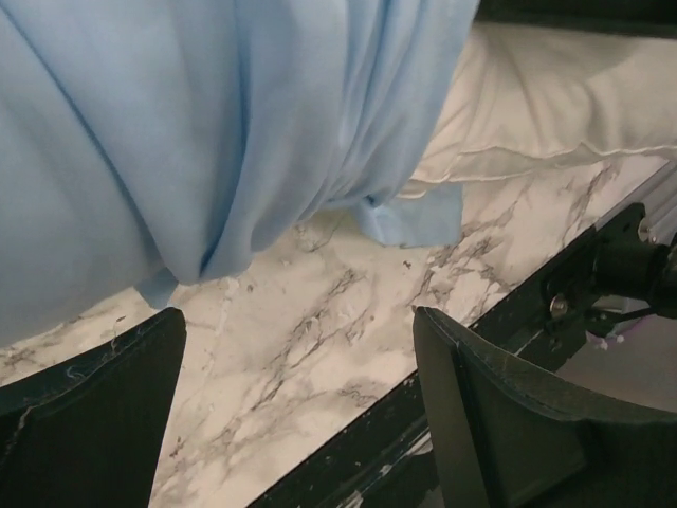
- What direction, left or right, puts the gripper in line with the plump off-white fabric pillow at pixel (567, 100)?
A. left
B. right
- B
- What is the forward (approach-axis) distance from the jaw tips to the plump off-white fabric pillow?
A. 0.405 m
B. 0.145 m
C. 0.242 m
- B
